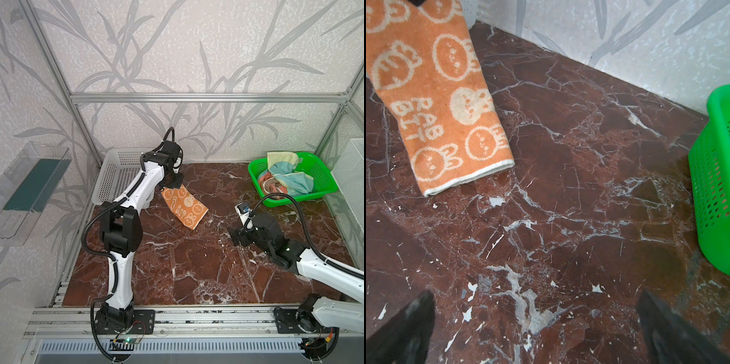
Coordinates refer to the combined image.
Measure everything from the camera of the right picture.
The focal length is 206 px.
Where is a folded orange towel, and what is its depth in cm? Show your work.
Position in the image: (439, 104)
Edge pixels: (381, 99), (479, 63)
Apparent size = sqrt((479 - 381)^2 + (99 - 63)^2) = 104 px
Physical size: about 12.5 cm
Depth = focal length * physical size / apparent size = 206 * 12.5 / 104 = 24.8 cm
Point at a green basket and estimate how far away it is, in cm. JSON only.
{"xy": [717, 220], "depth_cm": 23.2}
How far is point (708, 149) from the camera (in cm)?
27.7
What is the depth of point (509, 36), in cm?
49.0
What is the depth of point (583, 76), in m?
0.437
